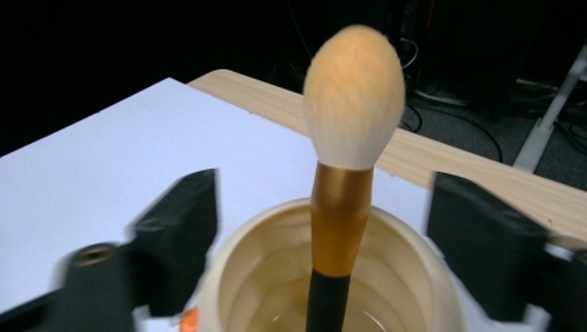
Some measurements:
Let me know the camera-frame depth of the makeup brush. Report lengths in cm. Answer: Approx. 8.8 cm.
